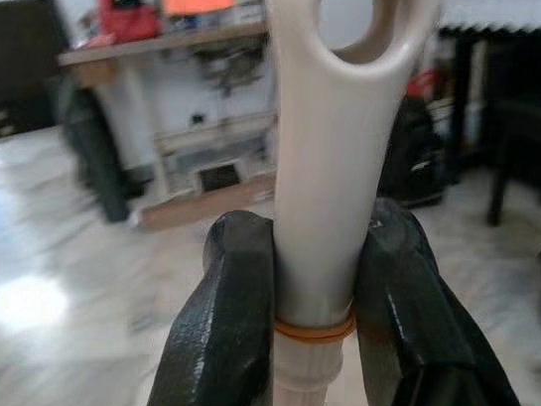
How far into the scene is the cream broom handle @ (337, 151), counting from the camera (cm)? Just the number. 7.0
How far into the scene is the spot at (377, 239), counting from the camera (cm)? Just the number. 8.2
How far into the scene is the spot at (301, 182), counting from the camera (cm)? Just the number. 7.5
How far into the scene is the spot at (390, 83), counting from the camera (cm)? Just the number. 6.7
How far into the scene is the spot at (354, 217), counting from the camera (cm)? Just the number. 7.7
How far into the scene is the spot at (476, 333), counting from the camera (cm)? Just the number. 7.2
